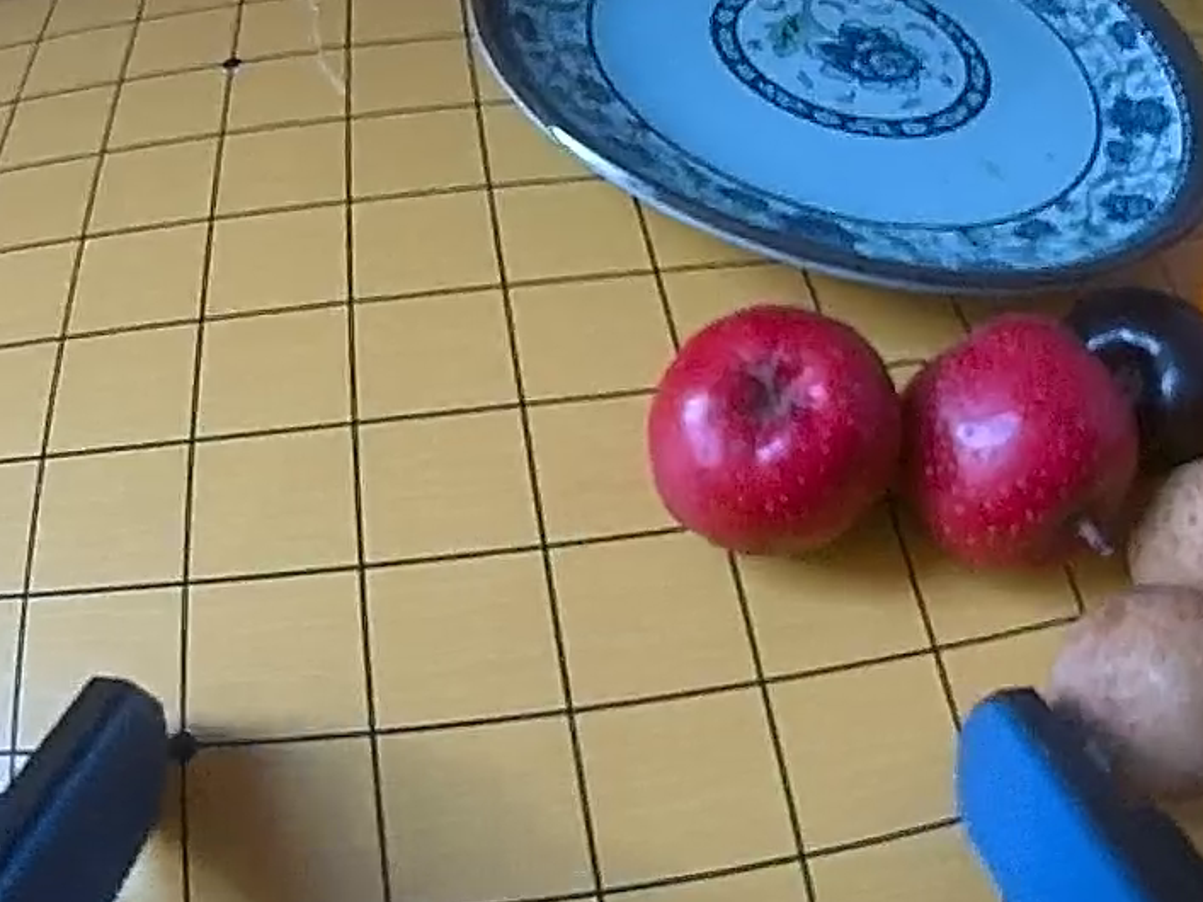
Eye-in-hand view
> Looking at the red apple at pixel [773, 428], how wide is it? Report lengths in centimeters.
Around 2.9 cm across.
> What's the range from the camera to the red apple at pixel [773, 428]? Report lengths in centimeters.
Around 11.4 cm.
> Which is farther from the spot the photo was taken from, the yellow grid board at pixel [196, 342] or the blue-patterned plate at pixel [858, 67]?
I think the blue-patterned plate.
